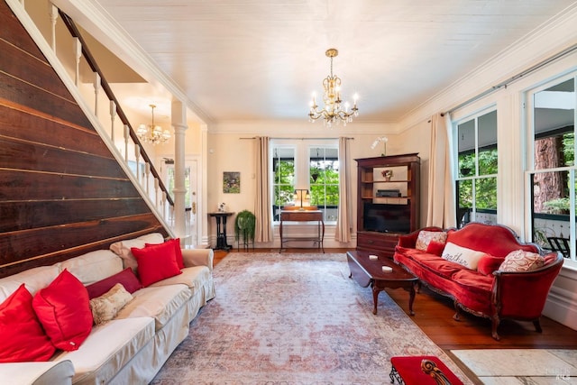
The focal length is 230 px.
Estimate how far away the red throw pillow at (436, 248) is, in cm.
328.7
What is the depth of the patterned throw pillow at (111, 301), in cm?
166.9
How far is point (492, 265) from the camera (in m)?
2.459
